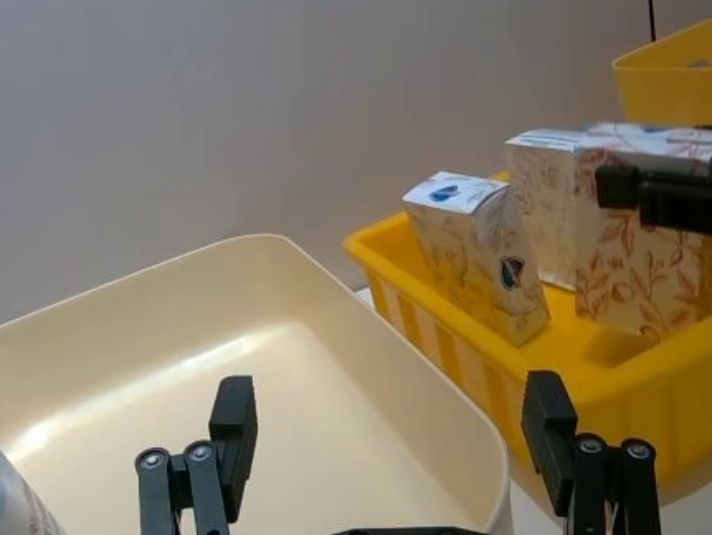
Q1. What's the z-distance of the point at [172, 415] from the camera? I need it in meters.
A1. 0.428 meters or so.

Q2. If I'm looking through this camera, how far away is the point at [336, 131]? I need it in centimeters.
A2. Looks like 48.6 centimeters.

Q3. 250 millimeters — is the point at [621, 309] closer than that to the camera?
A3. no

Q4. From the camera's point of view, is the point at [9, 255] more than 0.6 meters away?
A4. no

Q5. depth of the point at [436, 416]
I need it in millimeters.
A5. It's 273 millimeters away.

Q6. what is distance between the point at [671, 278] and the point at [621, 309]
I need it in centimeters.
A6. roughly 3.4 centimeters

